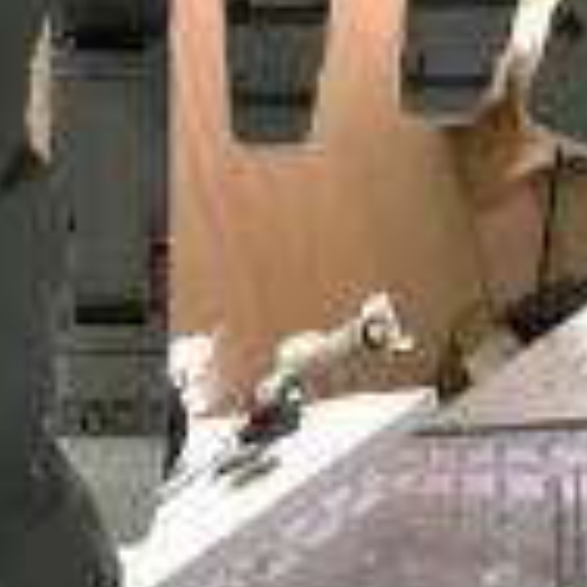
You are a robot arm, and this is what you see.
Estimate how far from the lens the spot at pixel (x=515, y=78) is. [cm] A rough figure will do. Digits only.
324

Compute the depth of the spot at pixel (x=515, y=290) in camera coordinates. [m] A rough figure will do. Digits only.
3.41

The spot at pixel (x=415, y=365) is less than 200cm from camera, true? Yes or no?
no

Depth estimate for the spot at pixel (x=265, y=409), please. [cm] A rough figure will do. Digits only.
98

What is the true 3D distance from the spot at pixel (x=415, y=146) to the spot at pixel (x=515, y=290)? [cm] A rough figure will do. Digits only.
57

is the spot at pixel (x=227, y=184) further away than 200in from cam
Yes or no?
no

